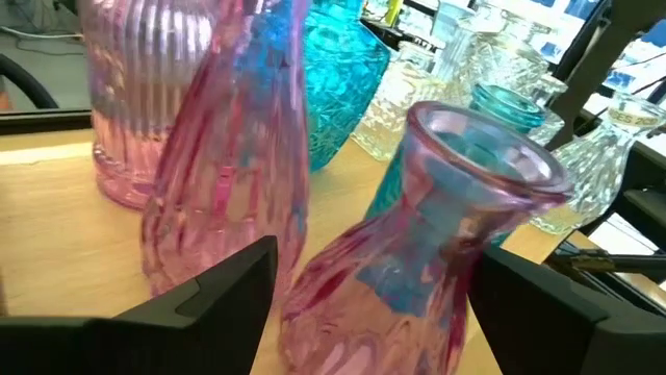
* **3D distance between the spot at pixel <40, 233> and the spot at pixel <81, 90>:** 2.303 m.
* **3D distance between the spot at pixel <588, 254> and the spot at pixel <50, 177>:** 0.669 m.
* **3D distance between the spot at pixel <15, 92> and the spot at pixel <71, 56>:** 1.441 m.
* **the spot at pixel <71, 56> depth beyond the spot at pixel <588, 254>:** 1.827 m.
